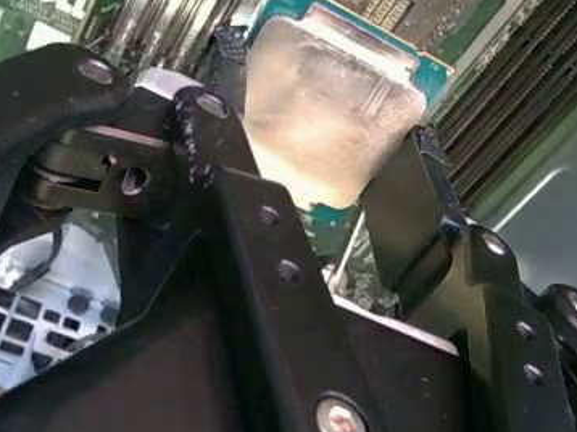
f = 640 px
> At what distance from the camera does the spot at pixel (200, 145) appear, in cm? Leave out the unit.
10.0
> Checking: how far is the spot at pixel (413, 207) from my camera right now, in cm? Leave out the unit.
13.6
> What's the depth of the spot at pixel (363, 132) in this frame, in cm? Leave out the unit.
14.8
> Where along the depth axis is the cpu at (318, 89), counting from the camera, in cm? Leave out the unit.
14.1
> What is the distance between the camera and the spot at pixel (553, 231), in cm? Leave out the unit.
23.8
